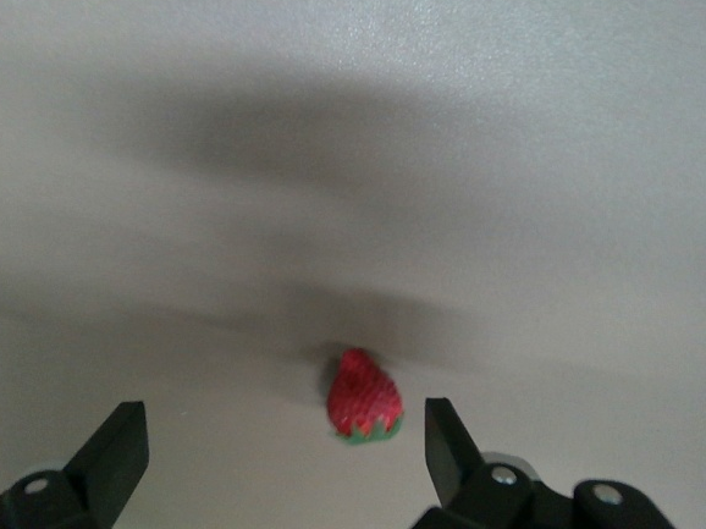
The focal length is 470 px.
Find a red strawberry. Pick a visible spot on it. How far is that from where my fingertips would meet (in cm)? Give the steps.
Where the fingertips would meet: at (287, 409), depth ~ 16.4 cm
Red strawberry: at (365, 401), depth ~ 19.1 cm
Ahead = object depth - fingertip depth = 19.1 - 16.4 = 2.7 cm
Right of the fingertips ~ 3.0 cm
Down from the fingertips ~ 0.6 cm
Distance = sqrt(ahead**2 + right**2 + down**2) = sqrt(2.7**2 + 3.0**2 + 0.6**2) = 4.1 cm
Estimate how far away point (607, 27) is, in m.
0.154
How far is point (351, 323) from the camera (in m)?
0.201
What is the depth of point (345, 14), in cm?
16.0
